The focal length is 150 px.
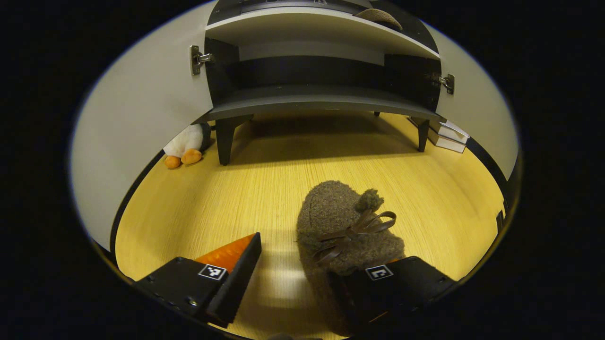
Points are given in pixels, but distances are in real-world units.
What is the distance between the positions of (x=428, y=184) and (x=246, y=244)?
30.9 cm

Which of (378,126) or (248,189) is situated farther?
(378,126)

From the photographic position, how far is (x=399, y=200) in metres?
0.19

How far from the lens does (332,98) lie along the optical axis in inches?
7.89

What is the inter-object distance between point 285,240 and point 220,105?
10.01 inches

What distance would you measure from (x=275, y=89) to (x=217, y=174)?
0.740ft

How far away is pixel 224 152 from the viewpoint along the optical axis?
0.26 meters

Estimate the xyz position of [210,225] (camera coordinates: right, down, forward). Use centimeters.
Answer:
(-12.8, 8.5, 17.1)

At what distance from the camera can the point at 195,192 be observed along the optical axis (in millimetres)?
214

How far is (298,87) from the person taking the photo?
0.28 meters

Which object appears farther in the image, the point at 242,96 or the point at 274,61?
the point at 274,61

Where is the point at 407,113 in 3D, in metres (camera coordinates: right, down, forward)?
(0.186, -0.118, 0.201)

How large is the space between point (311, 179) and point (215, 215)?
6.26 inches

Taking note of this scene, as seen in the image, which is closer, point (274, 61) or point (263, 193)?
point (263, 193)

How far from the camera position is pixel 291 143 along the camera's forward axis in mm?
310

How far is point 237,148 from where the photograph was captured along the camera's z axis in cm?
30.6

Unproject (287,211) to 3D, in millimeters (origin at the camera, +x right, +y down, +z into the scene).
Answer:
(-20, 58, 189)

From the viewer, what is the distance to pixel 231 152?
296mm

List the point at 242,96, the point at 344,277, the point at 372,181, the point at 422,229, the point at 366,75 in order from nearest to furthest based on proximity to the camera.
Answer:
the point at 344,277
the point at 422,229
the point at 372,181
the point at 242,96
the point at 366,75

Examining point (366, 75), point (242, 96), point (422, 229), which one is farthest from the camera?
point (366, 75)

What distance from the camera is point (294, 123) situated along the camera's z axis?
0.38 metres

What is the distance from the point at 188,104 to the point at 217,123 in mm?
92

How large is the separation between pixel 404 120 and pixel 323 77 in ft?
1.10
